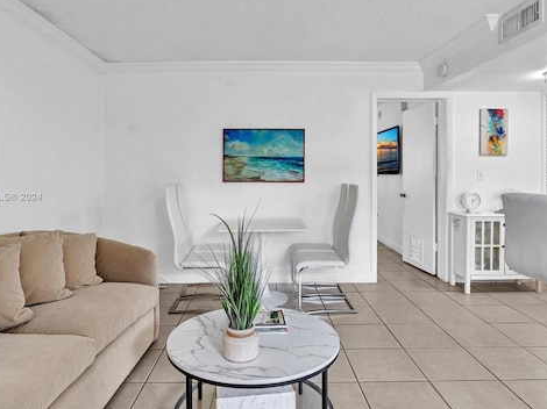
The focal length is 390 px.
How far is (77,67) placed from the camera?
3830 millimetres

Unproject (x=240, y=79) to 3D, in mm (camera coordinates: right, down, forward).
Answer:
(-376, -1412, 4390)

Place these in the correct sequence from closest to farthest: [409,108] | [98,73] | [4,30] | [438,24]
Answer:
1. [4,30]
2. [438,24]
3. [98,73]
4. [409,108]

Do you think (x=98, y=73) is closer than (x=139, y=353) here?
No

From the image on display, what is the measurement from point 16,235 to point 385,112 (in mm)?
5997

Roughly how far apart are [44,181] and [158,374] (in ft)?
6.52

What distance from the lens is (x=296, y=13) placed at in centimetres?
303

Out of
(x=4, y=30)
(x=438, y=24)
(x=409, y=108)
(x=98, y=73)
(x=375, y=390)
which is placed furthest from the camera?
(x=409, y=108)

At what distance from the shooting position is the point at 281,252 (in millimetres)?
4490

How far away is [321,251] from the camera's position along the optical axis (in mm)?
3985

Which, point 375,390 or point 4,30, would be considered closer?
point 375,390

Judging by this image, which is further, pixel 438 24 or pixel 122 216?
pixel 122 216

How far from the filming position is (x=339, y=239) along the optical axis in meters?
4.03

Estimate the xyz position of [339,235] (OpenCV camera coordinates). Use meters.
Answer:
(0.67, 0.32, 4.05)

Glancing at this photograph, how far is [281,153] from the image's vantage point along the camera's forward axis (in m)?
4.42

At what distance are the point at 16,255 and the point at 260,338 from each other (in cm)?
141

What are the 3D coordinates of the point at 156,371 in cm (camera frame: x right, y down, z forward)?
(-74, 105, 247)

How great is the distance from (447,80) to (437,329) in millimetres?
2398

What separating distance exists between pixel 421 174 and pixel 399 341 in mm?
2600

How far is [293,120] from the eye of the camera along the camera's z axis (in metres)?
4.43

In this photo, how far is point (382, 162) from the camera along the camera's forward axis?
22.8 ft

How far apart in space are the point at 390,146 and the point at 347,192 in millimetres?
2928

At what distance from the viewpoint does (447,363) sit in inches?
103
